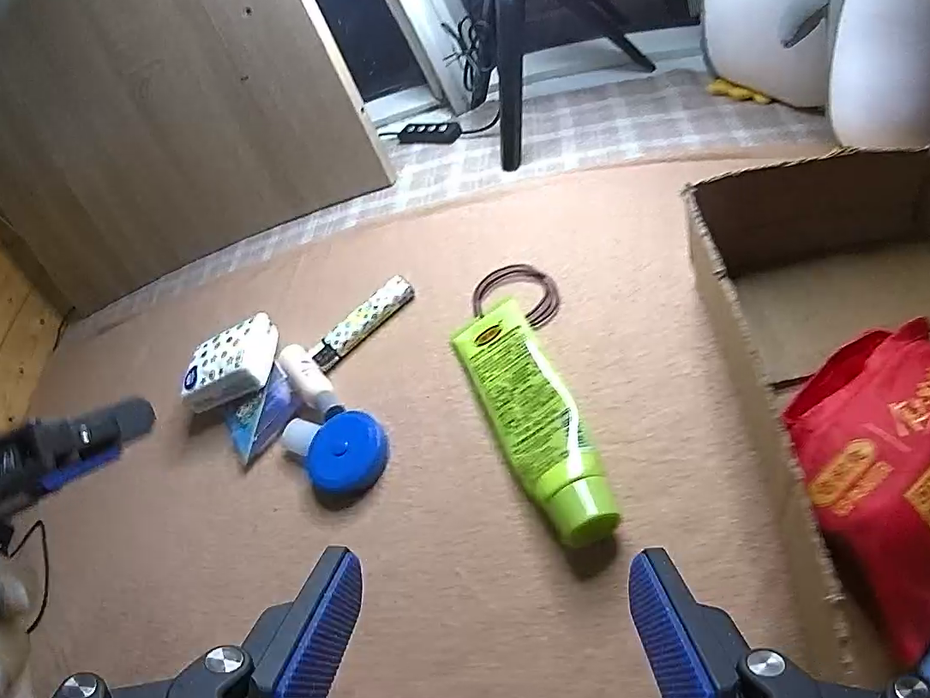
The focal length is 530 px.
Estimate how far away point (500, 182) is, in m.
0.383
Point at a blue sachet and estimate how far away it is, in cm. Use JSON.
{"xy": [258, 416], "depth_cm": 33.7}
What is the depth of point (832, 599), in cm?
12.8
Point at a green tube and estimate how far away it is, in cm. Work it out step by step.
Location: (534, 409)
Edges: (501, 445), (577, 407)
Size in pixels = sqrt((577 - 501)**2 + (445 - 407)**2) = 85 px
True size ~ 4.2 cm
Depth = focal length * true size / size in pixels = 530 * 4.2 / 85 = 26.2 cm
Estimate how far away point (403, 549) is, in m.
0.263
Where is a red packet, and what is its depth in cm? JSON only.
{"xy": [901, 460], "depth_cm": 15.1}
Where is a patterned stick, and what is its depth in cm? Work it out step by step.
Location: (369, 314)
Edges: (316, 362), (409, 282)
Size in pixels = sqrt((409 - 316)**2 + (362 - 282)**2) = 123 px
True size ~ 8.2 cm
Depth = focal length * true size / size in pixels = 530 * 8.2 / 123 = 35.3 cm
